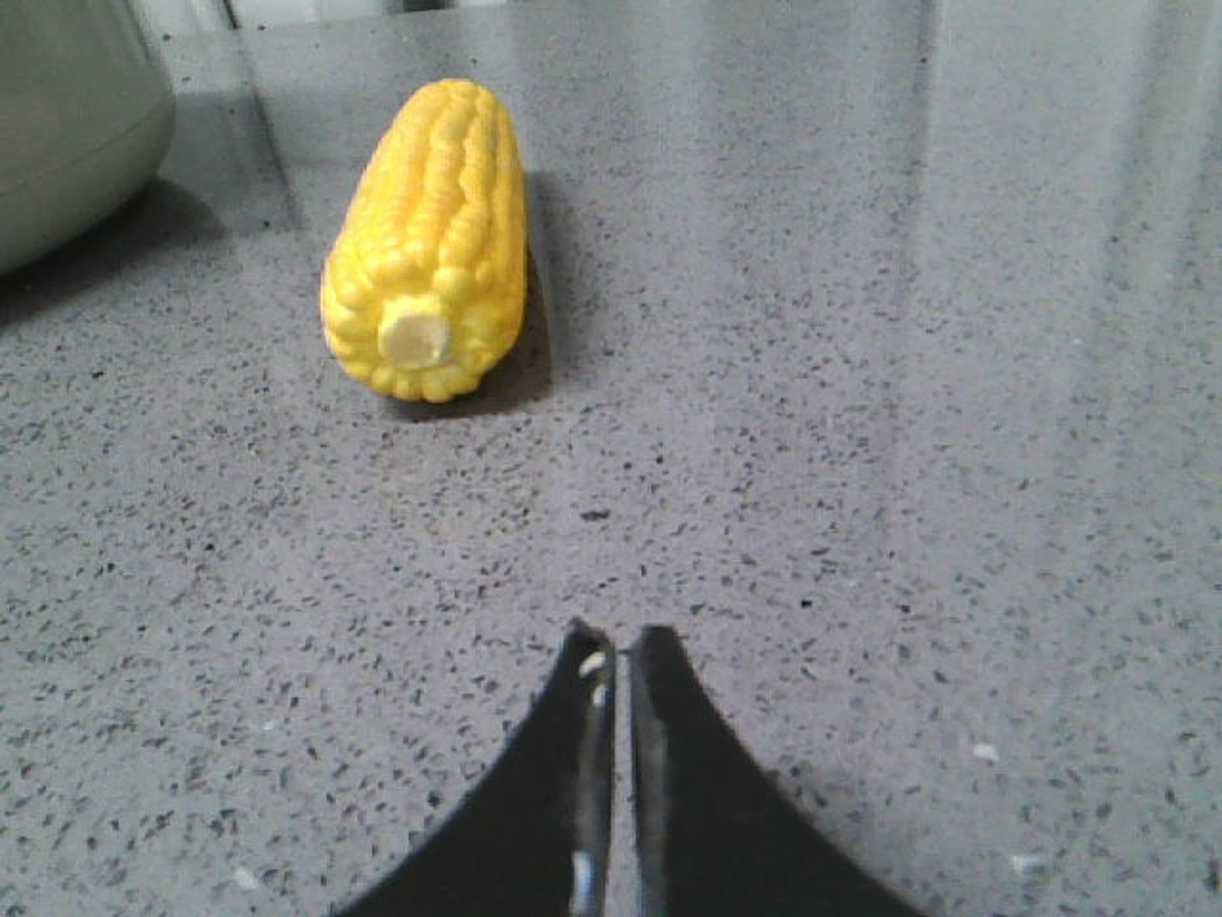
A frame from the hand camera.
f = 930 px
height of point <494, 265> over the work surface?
around 3.6cm
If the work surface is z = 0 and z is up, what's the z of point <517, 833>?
around 7.0cm
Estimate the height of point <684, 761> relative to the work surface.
around 6.6cm
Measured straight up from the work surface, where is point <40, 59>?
around 6.8cm
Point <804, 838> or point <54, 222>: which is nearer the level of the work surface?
point <54, 222>
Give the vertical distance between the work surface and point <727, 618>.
around 0.0cm
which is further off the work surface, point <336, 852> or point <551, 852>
point <551, 852>
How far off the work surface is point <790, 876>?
around 7.1cm
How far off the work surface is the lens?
around 13.4cm
